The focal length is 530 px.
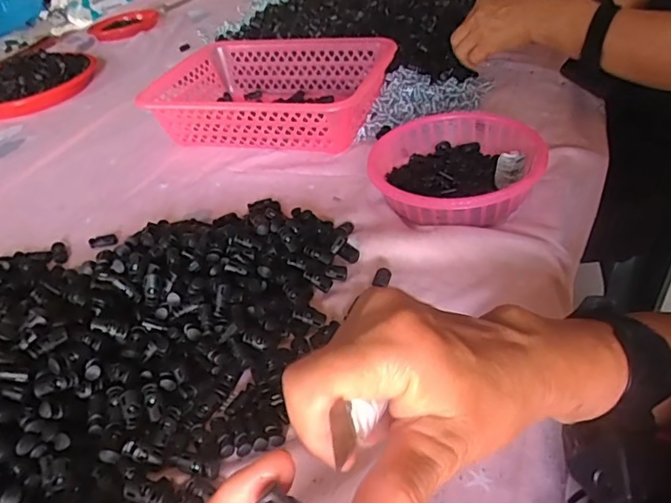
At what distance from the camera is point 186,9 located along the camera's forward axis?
48.67 inches

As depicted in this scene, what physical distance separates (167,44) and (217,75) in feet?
1.098

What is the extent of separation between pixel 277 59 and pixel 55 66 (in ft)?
1.406

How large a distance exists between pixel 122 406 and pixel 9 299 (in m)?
0.187

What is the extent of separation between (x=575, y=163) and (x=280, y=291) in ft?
1.139

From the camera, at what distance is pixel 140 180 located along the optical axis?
65.8cm

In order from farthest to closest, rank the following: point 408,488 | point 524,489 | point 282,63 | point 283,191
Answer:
point 282,63, point 283,191, point 524,489, point 408,488

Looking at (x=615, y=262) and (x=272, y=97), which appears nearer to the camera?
(x=615, y=262)

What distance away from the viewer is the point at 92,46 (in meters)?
1.085

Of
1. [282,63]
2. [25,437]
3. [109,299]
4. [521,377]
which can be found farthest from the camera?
[282,63]

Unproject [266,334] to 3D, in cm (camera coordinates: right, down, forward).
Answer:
(-5.4, 6.6, 42.1)

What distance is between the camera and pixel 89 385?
38.8 centimetres

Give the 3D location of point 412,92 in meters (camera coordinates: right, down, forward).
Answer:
(0.099, -0.203, 0.674)

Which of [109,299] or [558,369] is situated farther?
[109,299]

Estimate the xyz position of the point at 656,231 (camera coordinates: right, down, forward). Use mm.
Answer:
(398, -25, 642)

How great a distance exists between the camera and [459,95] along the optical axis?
2.256ft

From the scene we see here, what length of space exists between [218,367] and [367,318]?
0.227 meters

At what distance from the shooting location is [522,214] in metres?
0.494

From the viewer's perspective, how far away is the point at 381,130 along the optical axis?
648 millimetres

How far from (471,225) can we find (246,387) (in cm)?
24.2

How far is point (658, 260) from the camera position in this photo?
2.184ft

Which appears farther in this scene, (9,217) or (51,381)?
(9,217)

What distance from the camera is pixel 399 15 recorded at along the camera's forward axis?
842 mm
